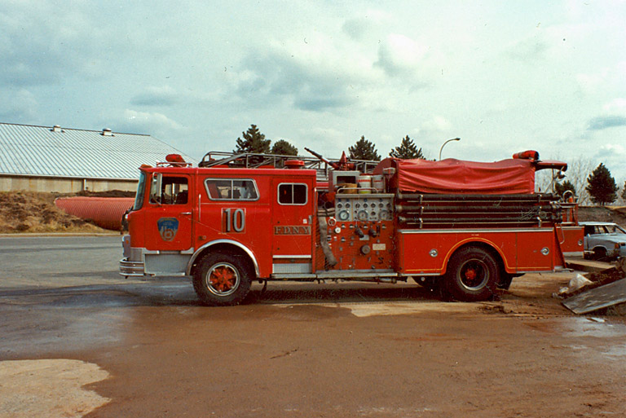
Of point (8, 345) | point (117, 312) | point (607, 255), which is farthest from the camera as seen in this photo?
point (607, 255)

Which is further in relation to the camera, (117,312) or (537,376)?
(117,312)

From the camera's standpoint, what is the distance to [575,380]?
498cm

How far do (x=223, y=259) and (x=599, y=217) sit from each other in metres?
46.4

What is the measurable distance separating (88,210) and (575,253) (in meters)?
32.2

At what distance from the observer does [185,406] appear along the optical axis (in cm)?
431

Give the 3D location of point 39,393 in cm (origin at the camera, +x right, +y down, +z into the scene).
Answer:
(-261, 177, 459)

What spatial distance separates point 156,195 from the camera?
8883 mm

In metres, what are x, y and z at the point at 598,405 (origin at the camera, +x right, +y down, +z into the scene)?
(2.57, 1.76, 4.32)

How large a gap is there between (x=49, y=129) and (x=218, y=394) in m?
57.6

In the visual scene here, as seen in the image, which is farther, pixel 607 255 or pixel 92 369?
pixel 607 255

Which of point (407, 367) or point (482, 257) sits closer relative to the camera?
point (407, 367)

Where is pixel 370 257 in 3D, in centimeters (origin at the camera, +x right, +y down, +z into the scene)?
(112, 94, 936)

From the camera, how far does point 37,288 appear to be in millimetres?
10844

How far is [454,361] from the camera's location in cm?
566

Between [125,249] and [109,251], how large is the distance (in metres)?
11.3

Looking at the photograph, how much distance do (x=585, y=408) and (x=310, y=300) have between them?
236 inches

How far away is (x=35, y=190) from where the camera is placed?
141 ft

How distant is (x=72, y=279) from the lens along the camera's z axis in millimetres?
12352

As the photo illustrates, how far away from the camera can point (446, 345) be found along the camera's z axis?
6.37 metres

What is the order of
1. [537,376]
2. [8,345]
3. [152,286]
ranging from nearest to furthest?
[537,376], [8,345], [152,286]

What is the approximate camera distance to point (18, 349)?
6109mm

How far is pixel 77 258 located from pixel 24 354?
38.8 feet
